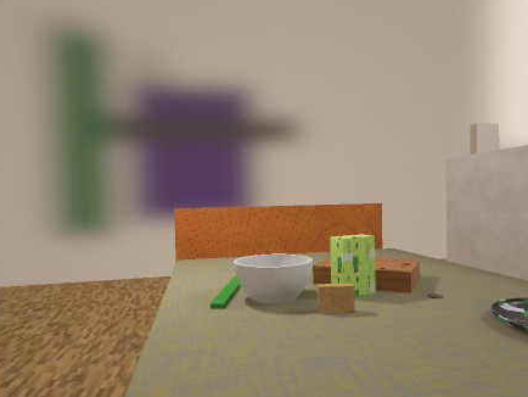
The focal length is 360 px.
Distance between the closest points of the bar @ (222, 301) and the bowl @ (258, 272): 1 in
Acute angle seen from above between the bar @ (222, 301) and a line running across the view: 84 deg
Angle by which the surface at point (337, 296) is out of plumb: 0 deg
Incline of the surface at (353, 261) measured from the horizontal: 90 deg
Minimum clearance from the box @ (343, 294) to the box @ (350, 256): 2 in
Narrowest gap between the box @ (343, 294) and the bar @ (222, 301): 6 in
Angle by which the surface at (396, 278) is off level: 89 deg
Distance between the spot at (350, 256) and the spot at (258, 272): 6 in
